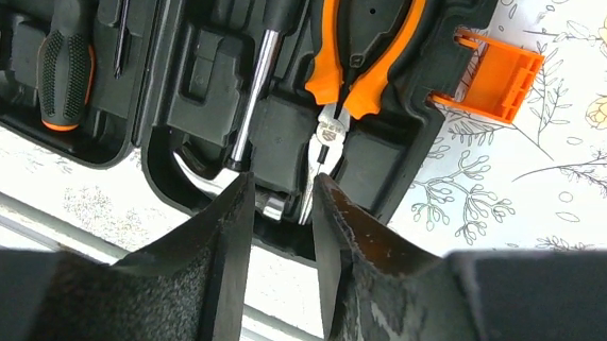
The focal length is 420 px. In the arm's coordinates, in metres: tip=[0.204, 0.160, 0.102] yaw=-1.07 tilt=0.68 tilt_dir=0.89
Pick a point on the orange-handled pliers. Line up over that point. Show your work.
Orange-handled pliers: pixel (355, 101)
Where the gripper would land: (326, 129)
Gap right in the image: about 0.015 m
Gap up in the image: about 0.017 m
Image right, in the arm's axes = (cos(yaw), sin(yaw)) = (cos(-1.07), sin(-1.07)) = (0.480, -0.877)
Image up, in the arm's axes = (-sin(yaw), cos(yaw)) = (0.877, 0.480)
Move = gap right * image right + gap up * image up = 0.015 * (0.480, -0.877) + 0.017 * (0.877, 0.480) = (0.022, -0.005) m
Goal = tip + move = (0.204, 0.160) + (0.022, -0.005) = (0.226, 0.155) m
Length of the move = sqrt(0.022^2 + (-0.005)^2) = 0.023 m
Lined up already (within 0.02 m)? 0.023 >= 0.02, so no
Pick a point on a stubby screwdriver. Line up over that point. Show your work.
Stubby screwdriver: pixel (66, 53)
Where the gripper would land: (326, 129)
Gap right in the image: about -0.152 m
Gap up in the image: about 0.039 m
Image right, in the arm's axes = (cos(yaw), sin(yaw)) = (cos(-1.07), sin(-1.07)) = (0.480, -0.877)
Image up, in the arm's axes = (-sin(yaw), cos(yaw)) = (0.877, 0.480)
Move = gap right * image right + gap up * image up = -0.152 * (0.480, -0.877) + 0.039 * (0.877, 0.480) = (-0.039, 0.152) m
Goal = tip + move = (0.204, 0.160) + (-0.039, 0.152) = (0.165, 0.312) m
Length of the move = sqrt((-0.039)^2 + 0.152^2) = 0.157 m
Lined up already (within 0.02 m)? 0.157 >= 0.02, so no
